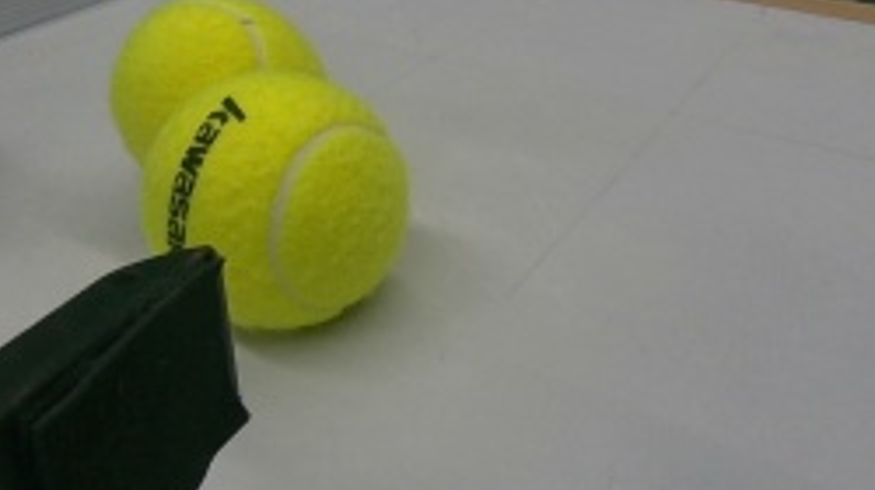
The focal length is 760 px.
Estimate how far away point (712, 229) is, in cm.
25.0
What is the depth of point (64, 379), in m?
0.063
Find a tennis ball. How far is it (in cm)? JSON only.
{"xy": [278, 173], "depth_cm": 17.0}
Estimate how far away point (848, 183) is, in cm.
27.3
